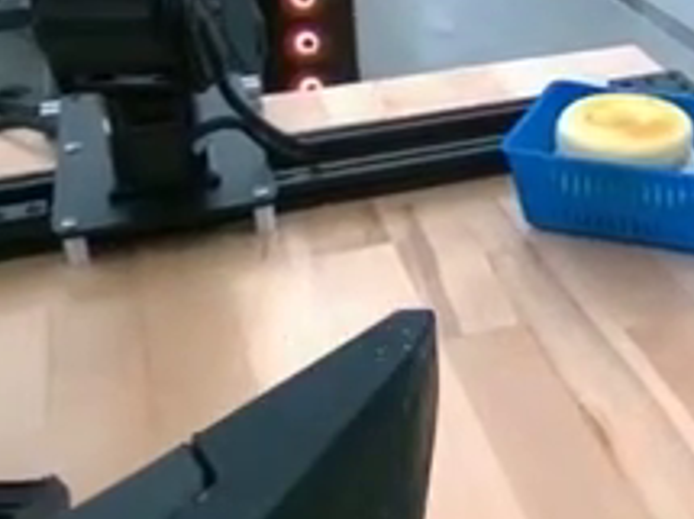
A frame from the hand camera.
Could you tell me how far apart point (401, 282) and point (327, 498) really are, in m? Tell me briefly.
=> The 3D distance between point (401, 282) and point (327, 498) comes to 0.536 m.
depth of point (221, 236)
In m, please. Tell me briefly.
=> The distance between the lens and point (221, 236) is 0.675 m.
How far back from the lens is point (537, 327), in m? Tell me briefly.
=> Point (537, 327) lies at roughly 0.559 m from the camera.
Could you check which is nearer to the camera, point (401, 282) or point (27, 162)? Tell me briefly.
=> Between point (401, 282) and point (27, 162), the lens is nearest to point (401, 282).
